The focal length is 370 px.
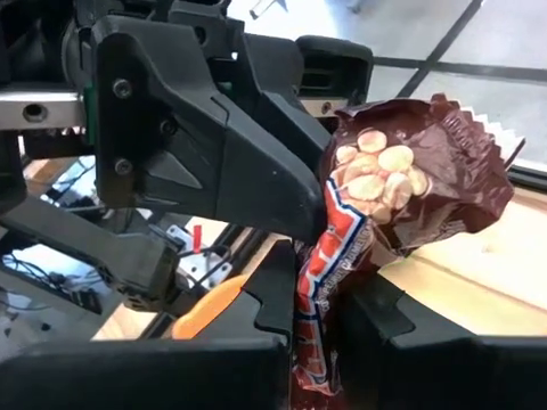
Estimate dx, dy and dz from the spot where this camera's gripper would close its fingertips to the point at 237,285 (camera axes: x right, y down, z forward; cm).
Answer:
(-5.2, 6.9, 29.3)

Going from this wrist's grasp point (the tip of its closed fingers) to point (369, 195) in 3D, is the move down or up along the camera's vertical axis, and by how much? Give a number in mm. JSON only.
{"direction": "up", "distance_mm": 20}

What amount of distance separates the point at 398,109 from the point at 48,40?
10.9 cm

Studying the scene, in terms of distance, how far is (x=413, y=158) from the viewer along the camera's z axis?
3.03 inches

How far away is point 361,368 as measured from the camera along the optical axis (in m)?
0.071

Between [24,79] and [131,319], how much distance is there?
59.7 cm

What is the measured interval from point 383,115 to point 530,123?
170.3 centimetres

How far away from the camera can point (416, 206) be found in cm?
7.3

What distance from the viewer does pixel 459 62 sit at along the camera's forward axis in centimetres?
181.7

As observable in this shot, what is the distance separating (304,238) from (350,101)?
0.390 feet

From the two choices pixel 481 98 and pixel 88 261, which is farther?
pixel 481 98

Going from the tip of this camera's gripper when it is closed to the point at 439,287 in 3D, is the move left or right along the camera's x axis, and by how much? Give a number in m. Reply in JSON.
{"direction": "right", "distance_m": 0.178}

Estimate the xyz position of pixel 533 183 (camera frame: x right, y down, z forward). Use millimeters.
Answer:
(309, -25, 425)

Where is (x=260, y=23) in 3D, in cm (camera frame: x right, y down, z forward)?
(-11.6, -163.4, 330.9)

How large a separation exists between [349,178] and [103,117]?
0.069 m

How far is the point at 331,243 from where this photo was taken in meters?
0.075

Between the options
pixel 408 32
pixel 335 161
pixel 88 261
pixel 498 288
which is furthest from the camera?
pixel 408 32

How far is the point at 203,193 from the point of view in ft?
0.326

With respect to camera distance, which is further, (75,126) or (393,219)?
(75,126)

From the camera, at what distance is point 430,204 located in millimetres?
73

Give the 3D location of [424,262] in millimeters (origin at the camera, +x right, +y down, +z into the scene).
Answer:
(186, 71, 448)

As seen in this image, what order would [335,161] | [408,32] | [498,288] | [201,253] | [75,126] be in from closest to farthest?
[335,161], [75,126], [498,288], [201,253], [408,32]

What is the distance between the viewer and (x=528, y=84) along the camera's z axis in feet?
5.052

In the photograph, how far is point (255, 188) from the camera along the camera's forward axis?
89mm

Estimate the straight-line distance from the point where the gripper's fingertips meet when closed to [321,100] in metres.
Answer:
0.094

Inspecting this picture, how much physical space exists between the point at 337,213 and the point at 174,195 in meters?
0.052
